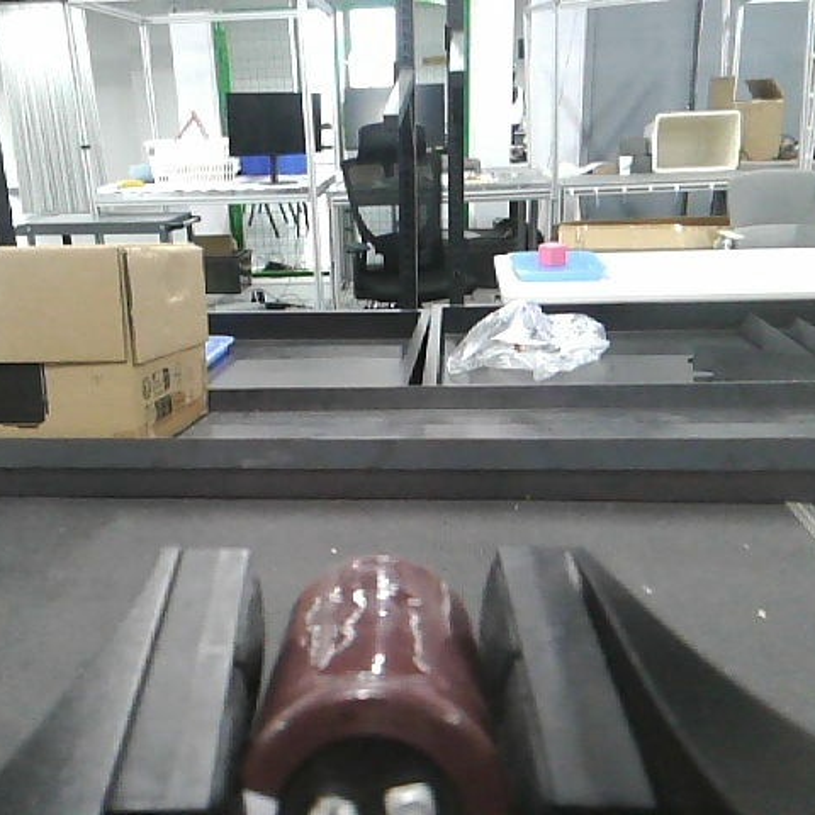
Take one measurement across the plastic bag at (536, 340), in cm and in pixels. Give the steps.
Physical size ≈ 26.4 cm
Opposite edges: (465, 336), (608, 345)
Apparent size = √((608 - 465)² + (345 - 336)²) = 143 px
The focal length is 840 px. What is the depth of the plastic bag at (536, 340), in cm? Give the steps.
Distance = focal length · physical size / apparent size = 840 · 26.4 / 143 = 155.1 cm
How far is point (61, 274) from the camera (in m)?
0.934
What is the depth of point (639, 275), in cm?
202.5
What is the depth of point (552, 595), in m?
0.100
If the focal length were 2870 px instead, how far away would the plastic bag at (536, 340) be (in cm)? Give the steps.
Distance = focal length · physical size / apparent size = 2870 · 26.4 / 143 = 529.8 cm
